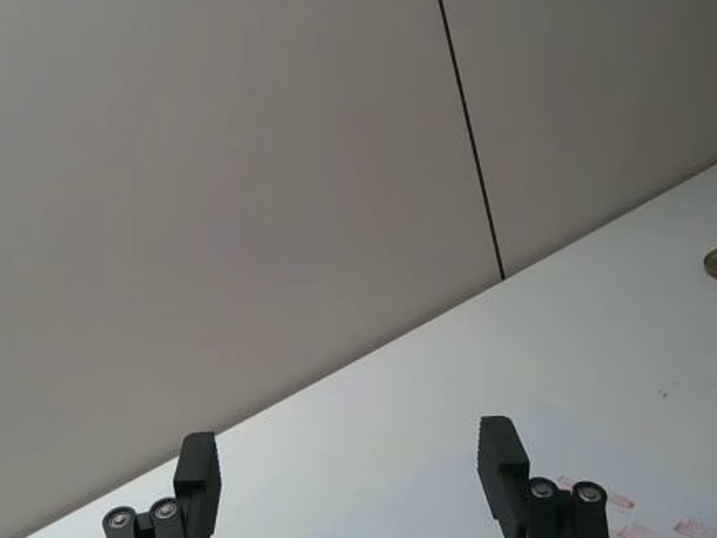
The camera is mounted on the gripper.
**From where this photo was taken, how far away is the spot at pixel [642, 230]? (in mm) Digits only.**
654

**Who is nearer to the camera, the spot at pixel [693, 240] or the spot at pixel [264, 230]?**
spot at pixel [264, 230]

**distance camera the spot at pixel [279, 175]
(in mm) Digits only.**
499

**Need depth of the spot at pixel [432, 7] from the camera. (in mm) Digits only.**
537

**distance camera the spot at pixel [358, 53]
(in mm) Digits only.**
512

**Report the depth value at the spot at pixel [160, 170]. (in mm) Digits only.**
453

